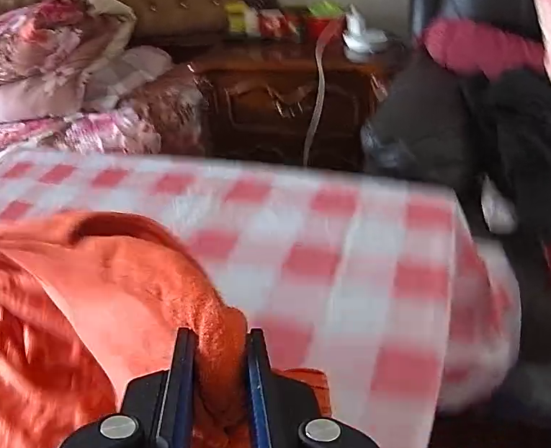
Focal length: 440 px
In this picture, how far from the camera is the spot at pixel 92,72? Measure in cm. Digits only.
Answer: 135.7
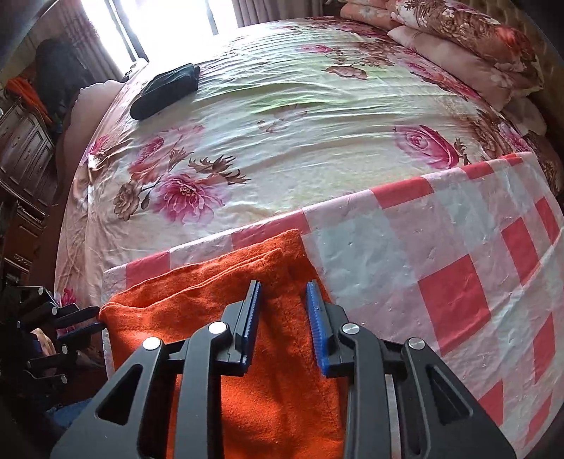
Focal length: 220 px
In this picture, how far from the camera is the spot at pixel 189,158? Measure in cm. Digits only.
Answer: 39.0
